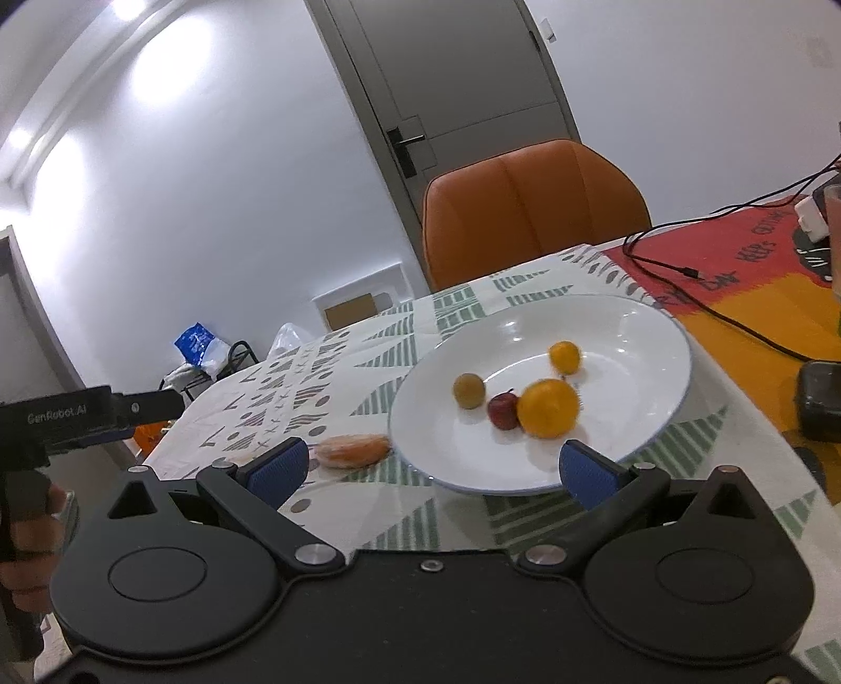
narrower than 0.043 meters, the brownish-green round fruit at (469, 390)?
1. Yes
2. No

1. Yes

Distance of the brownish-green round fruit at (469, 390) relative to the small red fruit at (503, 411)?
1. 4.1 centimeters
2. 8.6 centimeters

1. 4.1 centimeters

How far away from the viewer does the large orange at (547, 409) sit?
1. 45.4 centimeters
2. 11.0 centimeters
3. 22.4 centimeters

3. 22.4 centimeters

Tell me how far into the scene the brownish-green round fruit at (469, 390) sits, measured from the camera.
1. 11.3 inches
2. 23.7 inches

1. 11.3 inches

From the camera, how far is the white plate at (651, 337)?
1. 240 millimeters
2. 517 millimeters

1. 240 millimeters

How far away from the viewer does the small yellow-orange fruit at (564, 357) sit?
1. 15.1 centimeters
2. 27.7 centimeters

2. 27.7 centimeters

